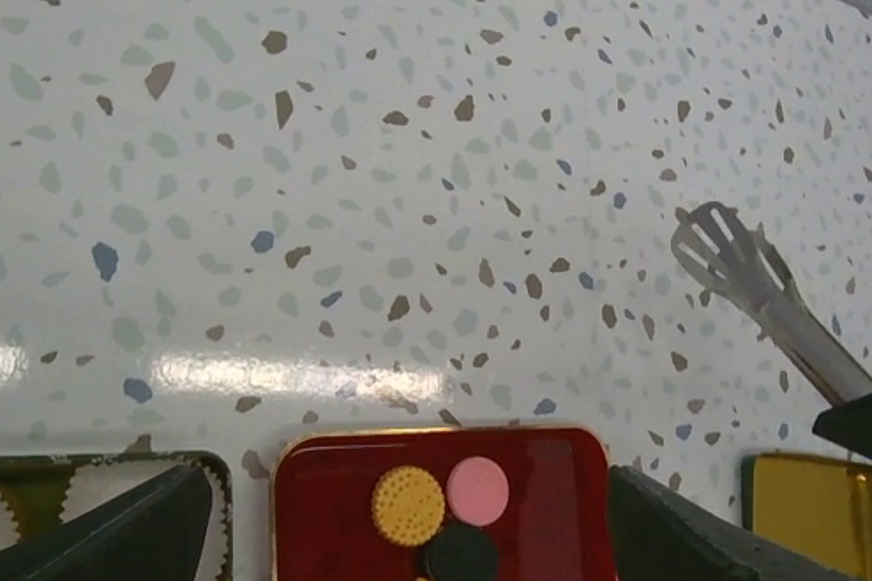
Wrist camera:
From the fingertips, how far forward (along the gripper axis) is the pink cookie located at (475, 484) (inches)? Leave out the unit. 6.2
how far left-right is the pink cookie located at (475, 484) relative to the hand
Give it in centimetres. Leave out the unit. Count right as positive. 3.1
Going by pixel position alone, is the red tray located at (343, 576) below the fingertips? yes
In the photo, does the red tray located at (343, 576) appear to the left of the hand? yes
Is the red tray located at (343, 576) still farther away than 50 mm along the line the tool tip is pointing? yes
